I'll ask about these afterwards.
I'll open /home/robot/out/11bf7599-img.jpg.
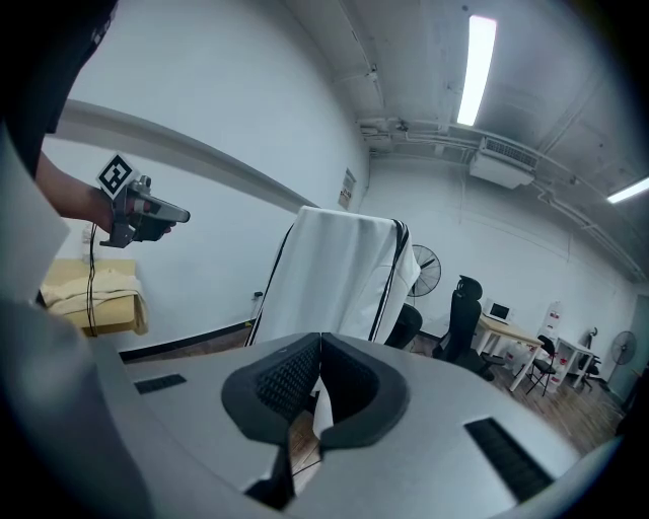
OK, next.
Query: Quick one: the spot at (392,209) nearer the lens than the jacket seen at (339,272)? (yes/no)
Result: No.
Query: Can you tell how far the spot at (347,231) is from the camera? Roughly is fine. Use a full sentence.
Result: In this image, the depth of the spot at (347,231) is roughly 0.3 meters.
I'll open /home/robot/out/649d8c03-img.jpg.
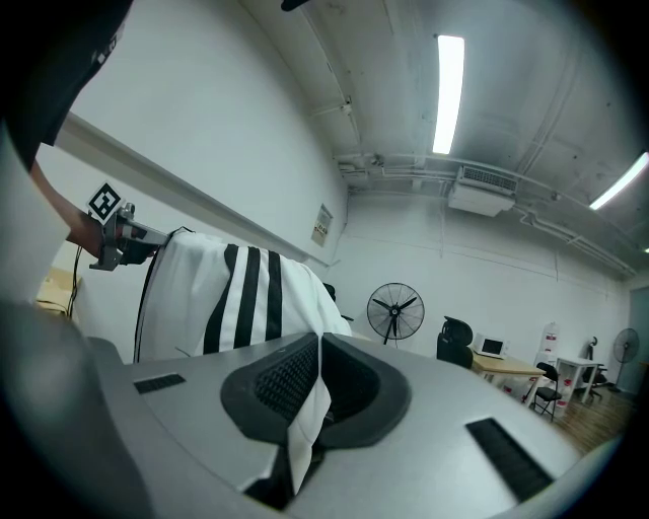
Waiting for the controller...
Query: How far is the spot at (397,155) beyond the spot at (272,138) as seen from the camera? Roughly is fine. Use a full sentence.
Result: The difference in camera distance, the spot at (397,155) minus the spot at (272,138), is 0.6 meters.
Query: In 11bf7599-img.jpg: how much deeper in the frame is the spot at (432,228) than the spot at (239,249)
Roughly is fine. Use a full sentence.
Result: Behind the spot at (239,249), at a greater camera distance, sits the spot at (432,228), by 1.0 meters.
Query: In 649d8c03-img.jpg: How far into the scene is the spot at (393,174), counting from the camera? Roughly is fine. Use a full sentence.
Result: Looking through the camera, the spot at (393,174) is about 2.2 meters away.
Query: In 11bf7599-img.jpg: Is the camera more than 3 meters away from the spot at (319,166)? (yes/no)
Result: No.
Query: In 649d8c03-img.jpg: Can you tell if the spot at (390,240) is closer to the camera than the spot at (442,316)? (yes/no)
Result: No.
